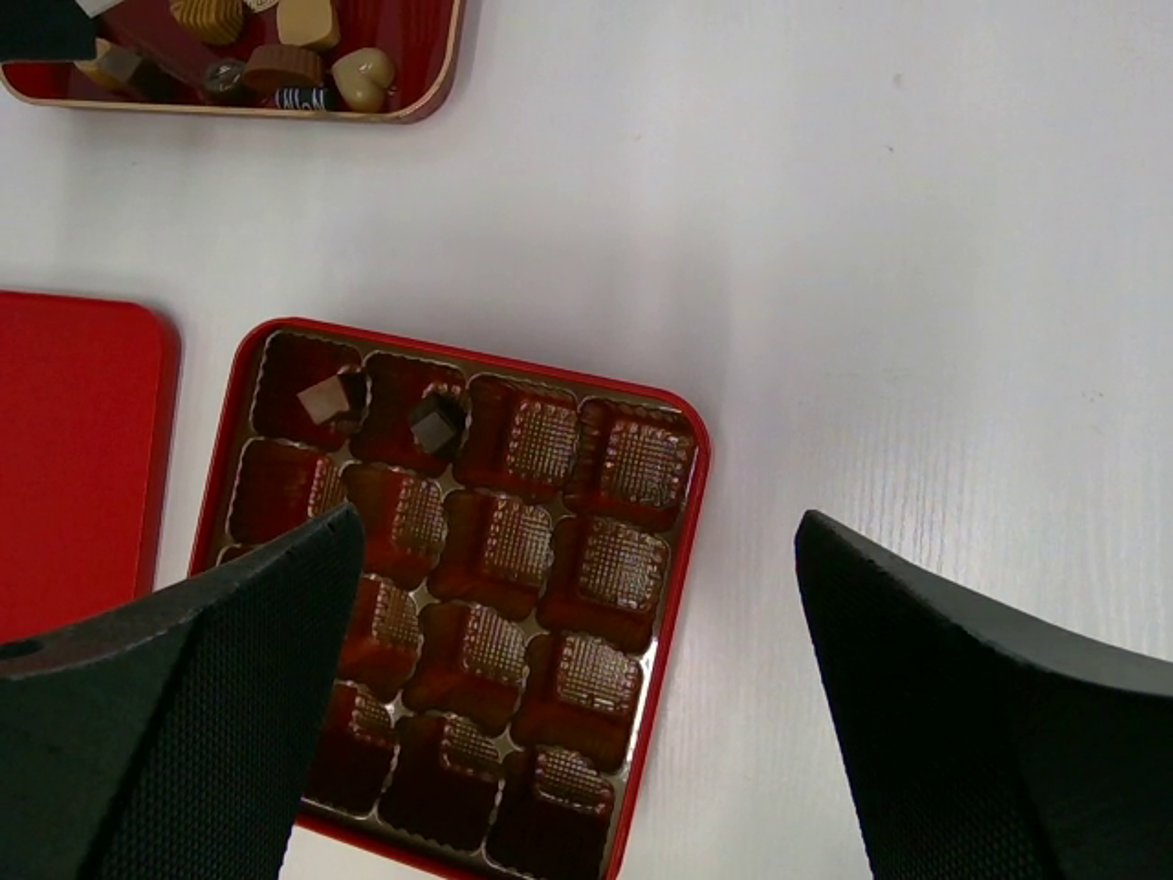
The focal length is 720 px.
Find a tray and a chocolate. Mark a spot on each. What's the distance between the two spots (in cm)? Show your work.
Tray: at (486, 734), depth ≈ 25.3 cm
Chocolate: at (319, 99), depth ≈ 32.0 cm
Offset across the image ≈ 27.1 cm
Depth offset = 32.0 − 25.3 = 6.7 cm
Distance = √(offset across the image² + depth offset²) = √(27.1² + 6.7²) = 27.9 cm
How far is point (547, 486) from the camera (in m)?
0.293
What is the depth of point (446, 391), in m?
0.305
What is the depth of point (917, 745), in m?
0.096
